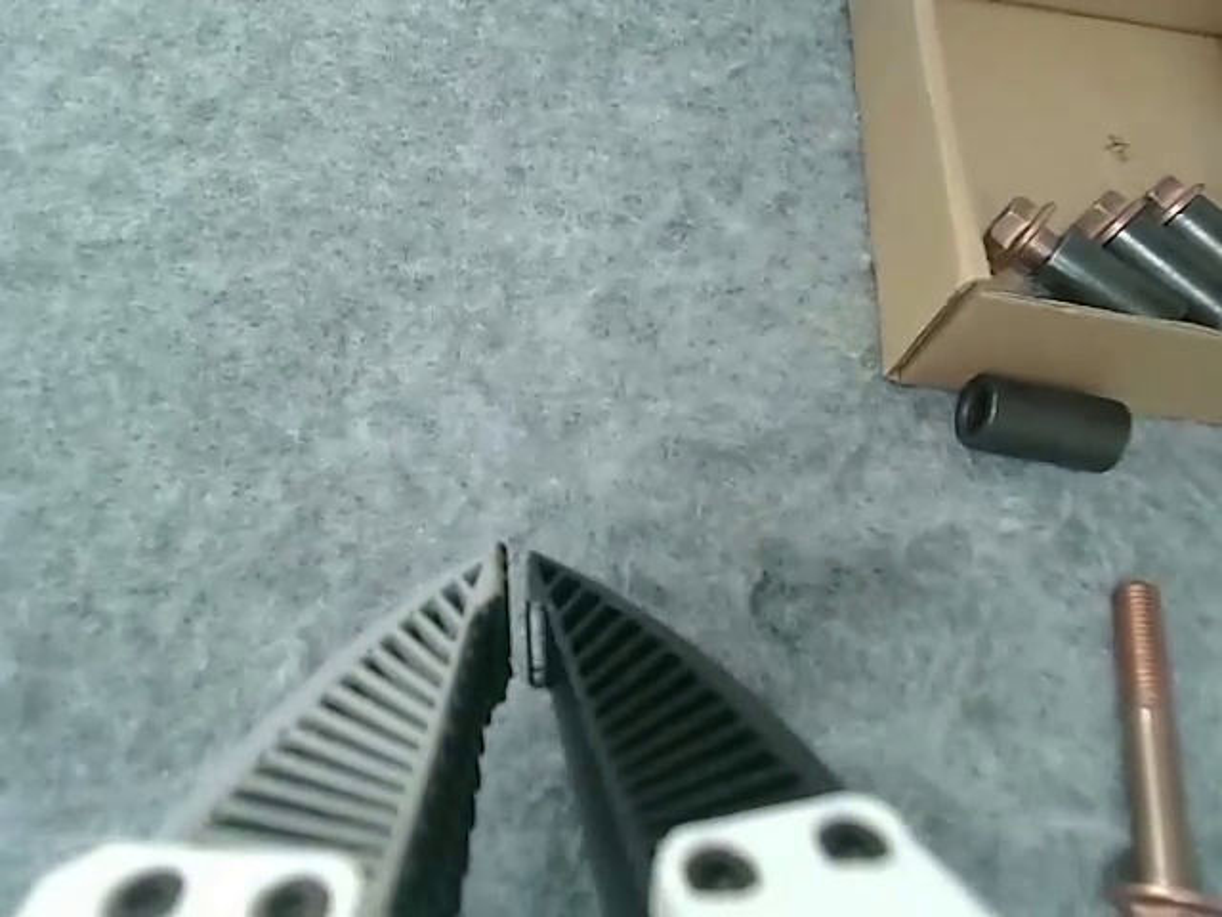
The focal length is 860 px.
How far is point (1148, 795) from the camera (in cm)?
16.2
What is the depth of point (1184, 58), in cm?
26.4
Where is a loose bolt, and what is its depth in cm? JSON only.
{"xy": [1146, 726], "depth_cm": 16.8}
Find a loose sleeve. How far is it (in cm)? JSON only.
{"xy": [1039, 423], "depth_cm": 19.1}
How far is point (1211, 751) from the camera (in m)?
0.17
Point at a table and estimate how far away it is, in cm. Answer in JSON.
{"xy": [287, 228], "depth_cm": 20.6}
